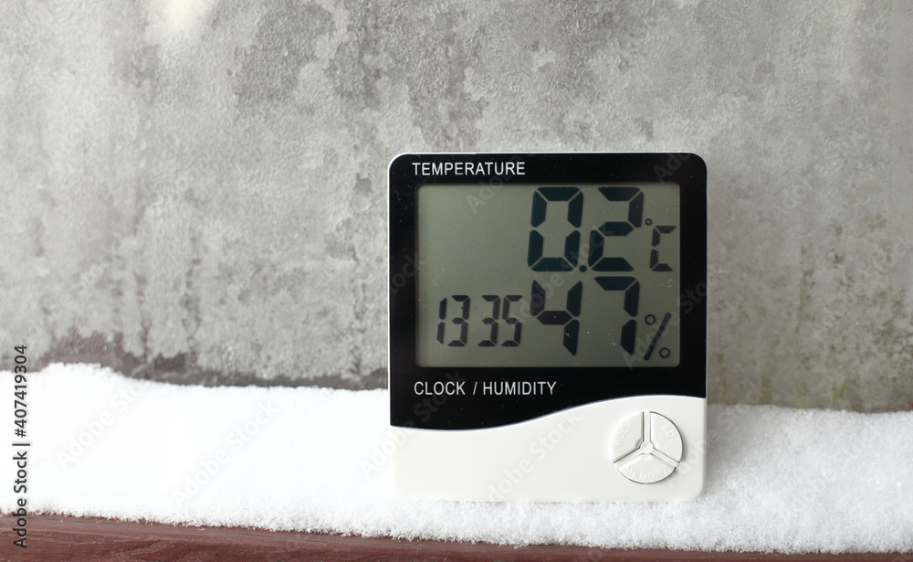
Less than 130 mm from the camera: is that where the thermometer display screen is?
No.
Less than 90 mm from the camera: is that where the black plastic frame is?
No.
Less than 480 mm from the camera: is that where the button on device seen at (646, 450) is?
Yes.
Less than 100 mm from the camera: is that where the digital thermometer is?
No.
Less than 100 mm from the camera: is that where the white plastic base is?
No.
Less than 300 mm from the camera: is that where the spot at pixel (207, 440) is?
Yes.
What's the range from the camera to the spot at pixel (47, 361)?
263 mm.
